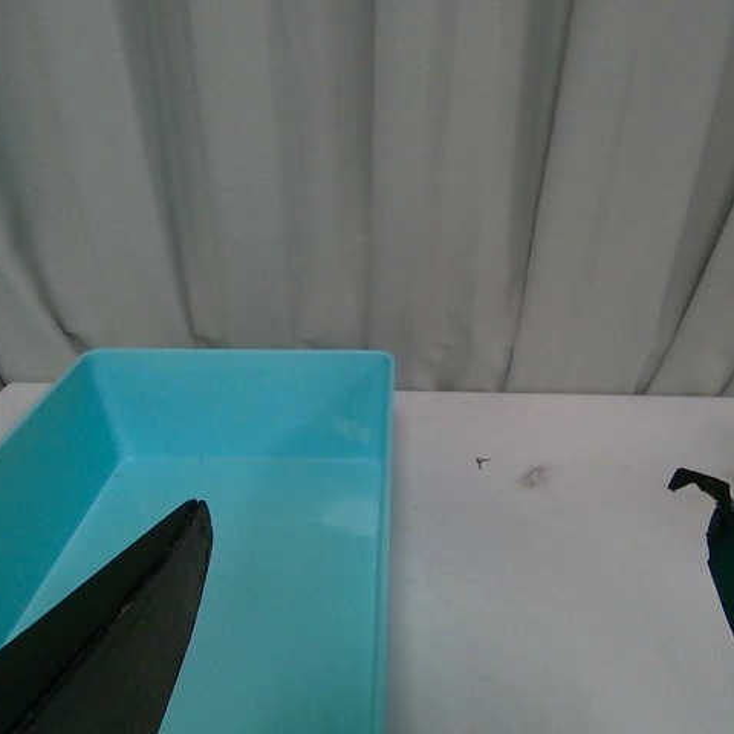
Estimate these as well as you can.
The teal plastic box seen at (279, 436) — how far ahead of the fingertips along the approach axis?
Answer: For the fingertips to be even with the teal plastic box seen at (279, 436), the arm must advance 33cm.
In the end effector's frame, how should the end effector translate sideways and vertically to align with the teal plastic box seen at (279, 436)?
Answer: The alignment correction needed for the teal plastic box seen at (279, 436) in the gripper's frame is 10cm to the left and 22cm down.
